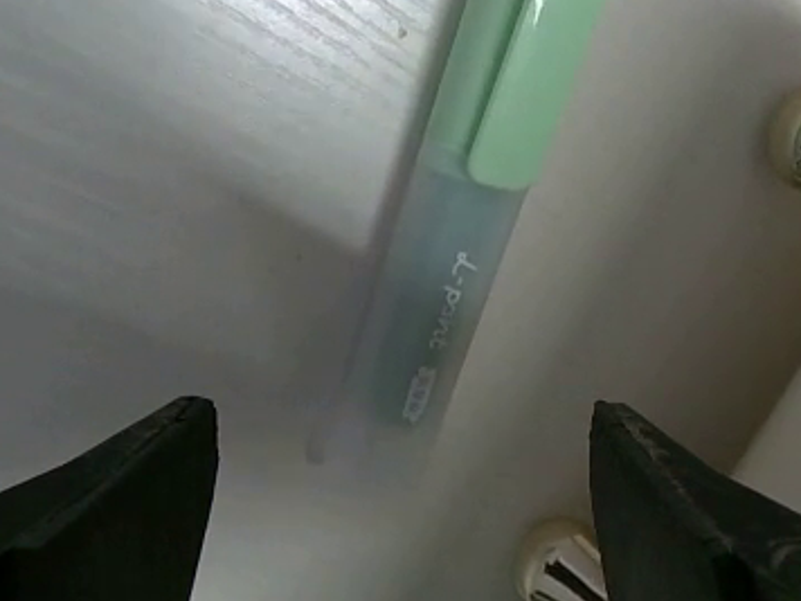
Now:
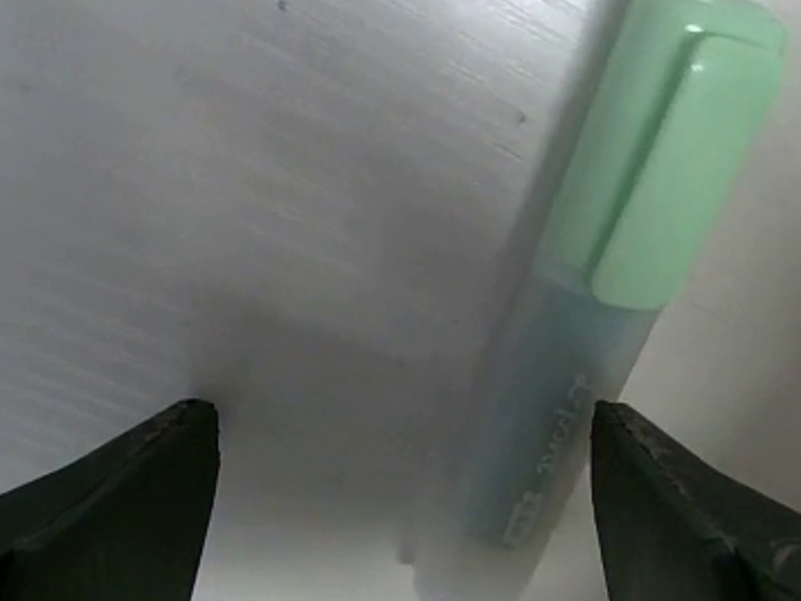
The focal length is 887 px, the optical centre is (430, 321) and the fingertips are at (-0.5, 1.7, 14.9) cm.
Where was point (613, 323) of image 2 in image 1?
[488, 203]
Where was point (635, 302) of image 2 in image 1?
[507, 183]
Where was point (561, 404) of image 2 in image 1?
[447, 280]
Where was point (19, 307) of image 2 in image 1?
out of view
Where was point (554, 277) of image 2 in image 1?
[437, 164]
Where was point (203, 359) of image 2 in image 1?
[129, 249]
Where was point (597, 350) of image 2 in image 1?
[476, 228]
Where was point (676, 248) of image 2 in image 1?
[535, 139]
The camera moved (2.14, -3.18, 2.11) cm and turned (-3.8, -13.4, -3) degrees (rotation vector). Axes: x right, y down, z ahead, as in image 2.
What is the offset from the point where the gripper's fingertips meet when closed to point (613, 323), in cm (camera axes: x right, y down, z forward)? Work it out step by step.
Match in image 1: (488, 203)
Lens distortion: small
With the camera's turn undone = (488, 203) rotated by (3.8, 13.4, 3) degrees = (714, 145)
Parallax in y = 145 - 323 = -178 px
Pixels from centre = 145 - 321 = -176 px
Depth = (focal length · move down - pixels from centre · move ahead) / parallax = (887 · (-3.18) - (-176) · 2.11) / (-178) = (-2820.66 - (-371.36)) / (-178) = -2449.3 / (-178) = 13.8 cm
Right of the camera = (x - centre x) · depth / focal length = (613 - 430) · 13.8 / 887 = 2.8 cm
Down from the camera = (y - centre y) · depth / focal length = (323 - 321) · 13.8 / 887 = 0.0 cm
From the fingertips = (right, down, depth) - fingertips = (2.8, 0.0, 13.8) - (-0.5, 1.7, 14.9) = (3.3, -1.7, -1.1) cm
Would the fingertips close on that exact spot? no
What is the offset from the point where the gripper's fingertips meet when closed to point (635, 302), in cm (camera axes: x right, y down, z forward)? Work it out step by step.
Match in image 1: (507, 183)
Lens distortion: small
With the camera's turn undone = (507, 183) rotated by (3.8, 13.4, 3) degrees = (736, 123)
Parallax in y = 123 - 302 = -179 px
Pixels from centre = 123 - 321 = -198 px
Depth = (focal length · move down - pixels from centre · move ahead) / parallax = (887 · (-3.18) - (-198) · 2.11) / (-179) = (-2820.66 - (-417.78)) / (-179) = -2402.88 / (-179) = 13.4 cm
Right of the camera = (x - centre x) · depth / focal length = (635 - 430) · 13.4 / 887 = 3.1 cm
Down from the camera = (y - centre y) · depth / focal length = (302 - 321) · 13.4 / 887 = -0.3 cm
From the fingertips = (right, down, depth) - fingertips = (3.1, -0.3, 13.4) - (-0.5, 1.7, 14.9) = (3.6, -2.0, -1.5) cm
Would the fingertips close on that exact spot? no
